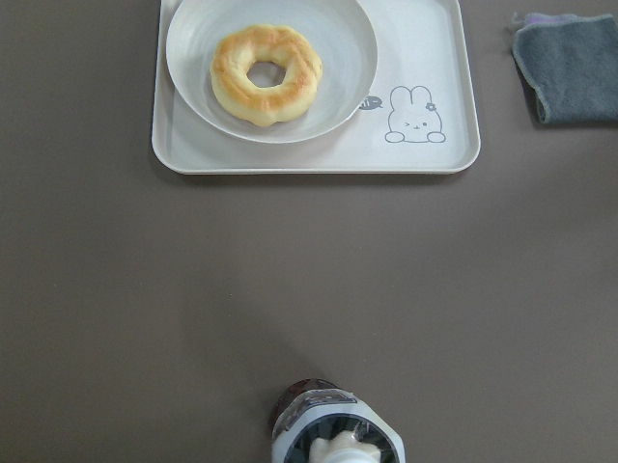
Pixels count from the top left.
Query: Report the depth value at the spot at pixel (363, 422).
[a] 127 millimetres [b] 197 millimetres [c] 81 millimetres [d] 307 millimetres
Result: [b] 197 millimetres
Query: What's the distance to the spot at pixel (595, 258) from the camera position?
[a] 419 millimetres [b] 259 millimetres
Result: [a] 419 millimetres
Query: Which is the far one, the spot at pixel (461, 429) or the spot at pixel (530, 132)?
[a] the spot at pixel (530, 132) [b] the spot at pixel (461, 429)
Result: [a] the spot at pixel (530, 132)
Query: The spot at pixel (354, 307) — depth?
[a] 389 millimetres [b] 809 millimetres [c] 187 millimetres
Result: [a] 389 millimetres
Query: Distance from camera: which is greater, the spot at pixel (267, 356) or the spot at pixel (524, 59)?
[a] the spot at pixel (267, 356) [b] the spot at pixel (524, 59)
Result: [b] the spot at pixel (524, 59)
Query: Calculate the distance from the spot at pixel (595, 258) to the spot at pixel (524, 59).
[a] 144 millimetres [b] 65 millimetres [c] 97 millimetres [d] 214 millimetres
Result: [d] 214 millimetres
